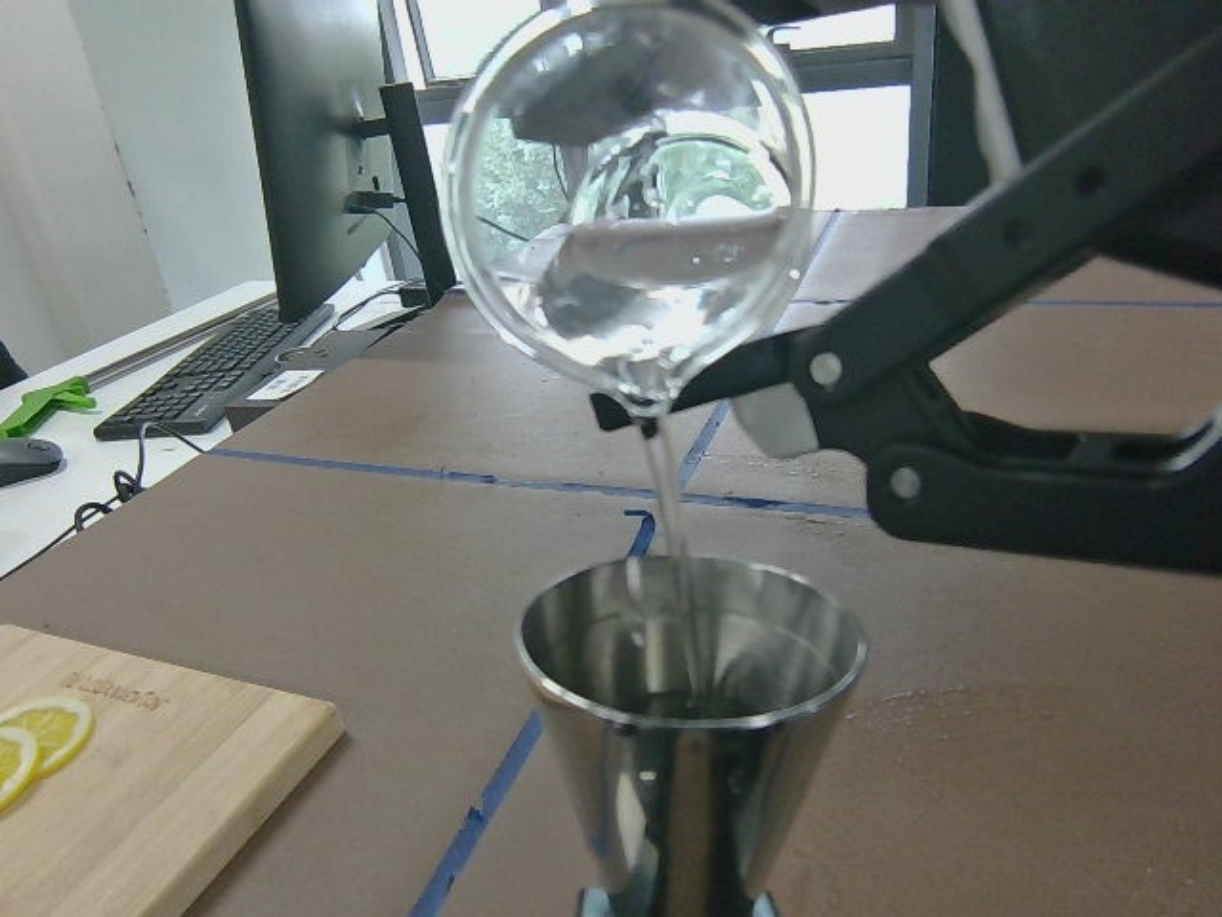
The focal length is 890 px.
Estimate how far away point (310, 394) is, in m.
0.821
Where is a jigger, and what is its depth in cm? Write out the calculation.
Position in the image: (690, 784)
Edges: (548, 736), (829, 736)
Size in the image = 829 - 548 = 281 px
Real size ≈ 4.7 cm
Distance = focal length · real size / size in the image = 890 · 4.7 / 281 = 14.9 cm
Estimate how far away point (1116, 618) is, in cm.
43.2
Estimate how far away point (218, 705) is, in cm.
41.8
